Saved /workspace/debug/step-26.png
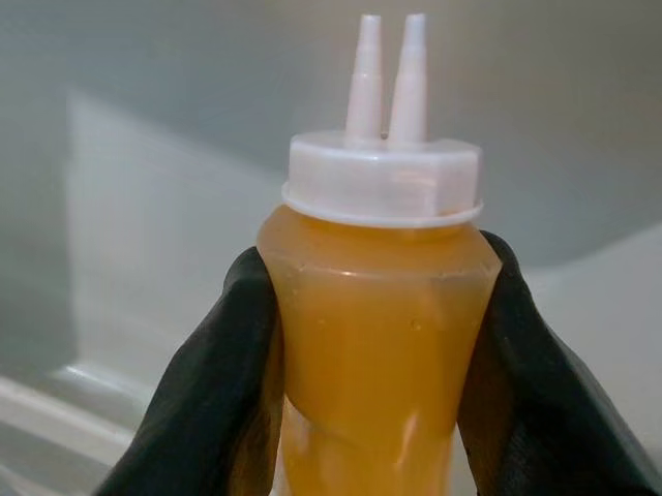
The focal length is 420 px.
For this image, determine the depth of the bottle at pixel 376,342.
Roughly 6.2 centimeters.
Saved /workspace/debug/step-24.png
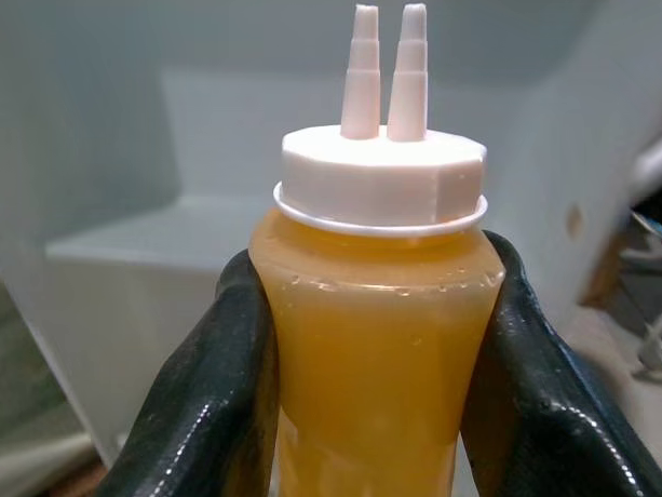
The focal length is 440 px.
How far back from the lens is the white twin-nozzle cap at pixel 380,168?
About 6.0 centimeters from the camera.
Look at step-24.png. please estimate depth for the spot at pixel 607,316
About 111.6 centimeters from the camera.
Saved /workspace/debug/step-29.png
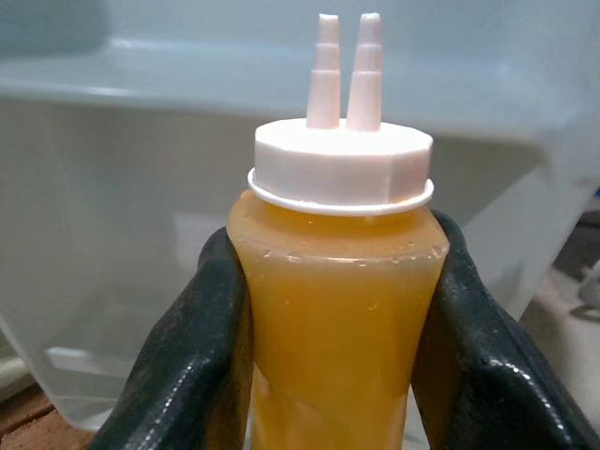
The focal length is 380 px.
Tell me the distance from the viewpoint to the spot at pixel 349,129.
Roughly 6.8 centimeters.
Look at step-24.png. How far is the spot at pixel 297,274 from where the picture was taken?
Its depth is about 6.4 centimeters.
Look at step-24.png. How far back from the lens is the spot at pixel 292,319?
Maybe 6.6 centimeters.
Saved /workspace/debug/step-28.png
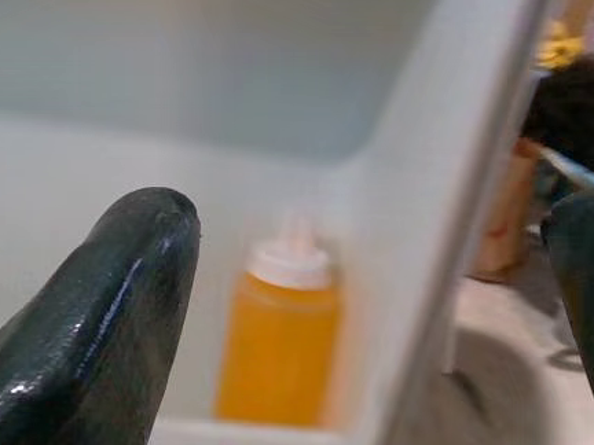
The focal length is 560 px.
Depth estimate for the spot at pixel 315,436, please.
The camera is 27.2 centimeters from the spot at pixel 315,436.
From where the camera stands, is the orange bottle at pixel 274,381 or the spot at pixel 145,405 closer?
It's the spot at pixel 145,405.
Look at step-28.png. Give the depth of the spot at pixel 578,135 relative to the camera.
86.6 centimeters or so.
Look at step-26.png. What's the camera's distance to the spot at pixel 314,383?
I'd say 6.8 centimeters.
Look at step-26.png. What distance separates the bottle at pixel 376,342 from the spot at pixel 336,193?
Close to 2.3 centimeters.
